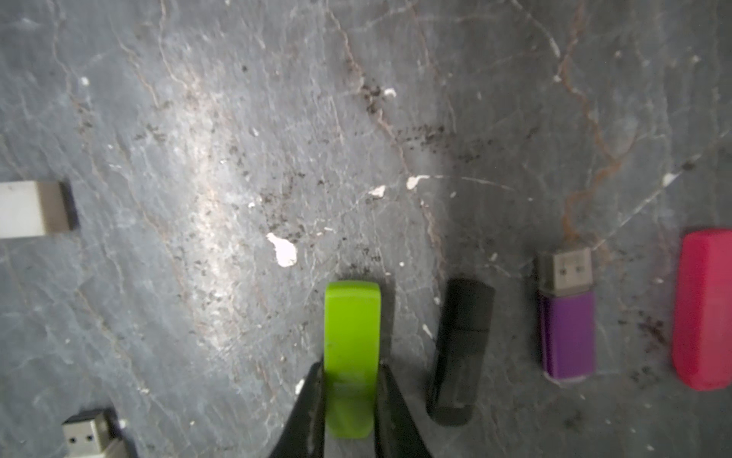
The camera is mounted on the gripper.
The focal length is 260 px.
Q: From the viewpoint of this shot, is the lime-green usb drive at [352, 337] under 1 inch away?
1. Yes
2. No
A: 2. No
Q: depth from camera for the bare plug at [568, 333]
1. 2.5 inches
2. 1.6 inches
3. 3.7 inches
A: 3. 3.7 inches
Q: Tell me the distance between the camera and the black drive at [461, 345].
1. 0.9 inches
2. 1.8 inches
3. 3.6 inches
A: 3. 3.6 inches
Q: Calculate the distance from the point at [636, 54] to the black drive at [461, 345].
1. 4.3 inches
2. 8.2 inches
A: 1. 4.3 inches
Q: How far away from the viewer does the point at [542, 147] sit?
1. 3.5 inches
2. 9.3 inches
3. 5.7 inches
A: 1. 3.5 inches
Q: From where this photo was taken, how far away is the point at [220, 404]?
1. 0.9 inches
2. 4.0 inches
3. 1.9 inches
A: 2. 4.0 inches
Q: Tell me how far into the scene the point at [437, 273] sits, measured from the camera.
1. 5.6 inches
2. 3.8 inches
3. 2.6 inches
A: 2. 3.8 inches
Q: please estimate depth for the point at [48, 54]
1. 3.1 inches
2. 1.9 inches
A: 1. 3.1 inches
